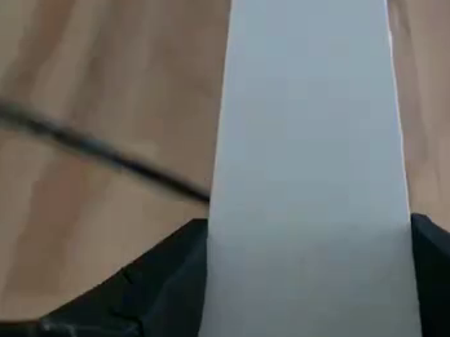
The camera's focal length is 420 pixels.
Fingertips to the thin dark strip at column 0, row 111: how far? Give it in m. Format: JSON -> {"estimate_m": 0.227}
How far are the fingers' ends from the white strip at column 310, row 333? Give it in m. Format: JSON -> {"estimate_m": 0.027}
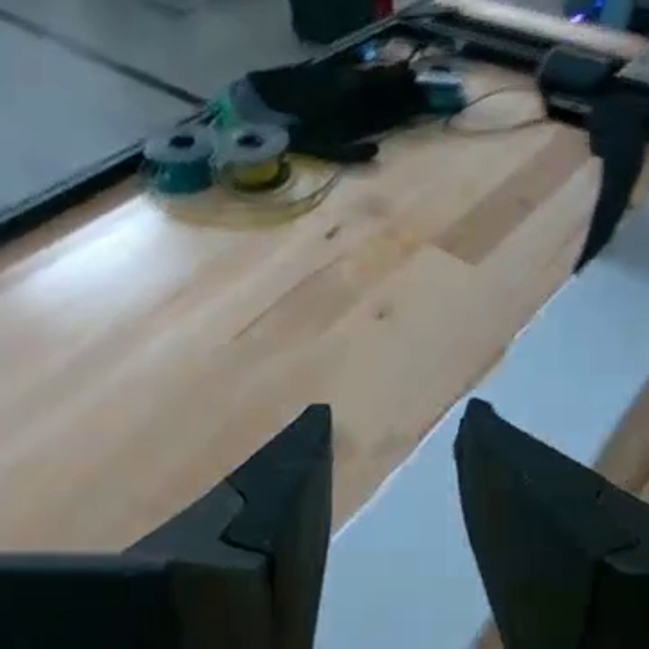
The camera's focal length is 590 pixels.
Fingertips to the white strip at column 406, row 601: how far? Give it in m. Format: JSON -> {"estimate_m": 0.086}
